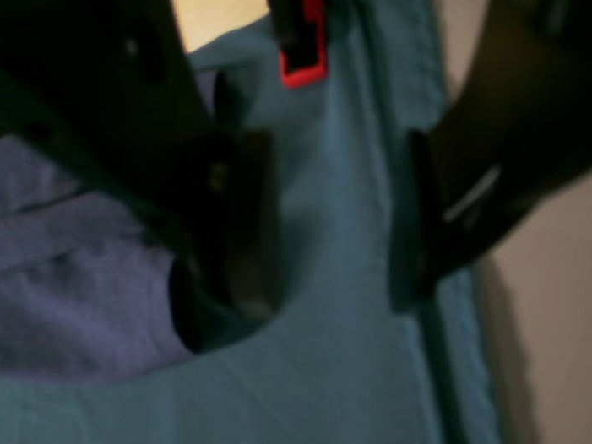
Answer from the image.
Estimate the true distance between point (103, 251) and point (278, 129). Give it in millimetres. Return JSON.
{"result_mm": 139}
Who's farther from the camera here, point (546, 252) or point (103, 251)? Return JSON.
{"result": "point (103, 251)"}
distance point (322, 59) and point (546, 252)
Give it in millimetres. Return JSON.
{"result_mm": 163}
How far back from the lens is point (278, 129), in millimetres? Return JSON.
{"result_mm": 274}
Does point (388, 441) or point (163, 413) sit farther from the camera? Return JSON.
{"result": "point (163, 413)"}
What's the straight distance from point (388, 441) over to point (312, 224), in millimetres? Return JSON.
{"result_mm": 116}
